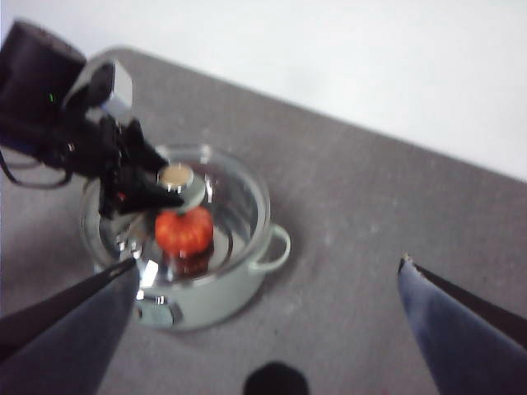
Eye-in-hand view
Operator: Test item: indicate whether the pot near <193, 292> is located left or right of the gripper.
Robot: left
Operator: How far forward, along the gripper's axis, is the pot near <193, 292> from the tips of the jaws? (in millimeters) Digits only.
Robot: 243
